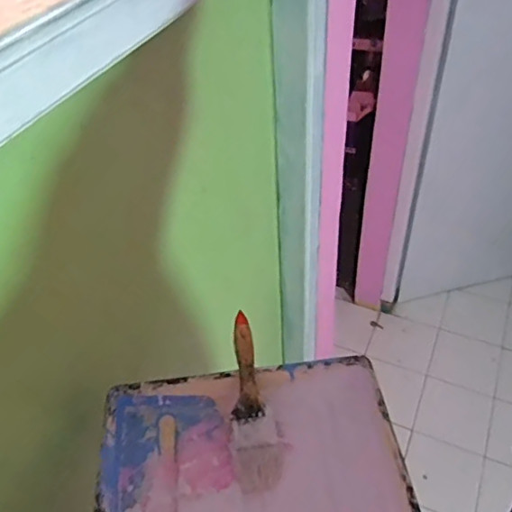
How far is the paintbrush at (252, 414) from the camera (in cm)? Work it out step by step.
Edges: (241, 310), (248, 494)
Actual span across the line of sight: about 19.5 cm
Apparent span = sqrt((248 - 241)^2 + (494 - 310)^2) = 184 px
Focal length: about 530 px
Depth = focal length * actual span / apparent span = 530 * 19.5 / 184 = 56.2 cm
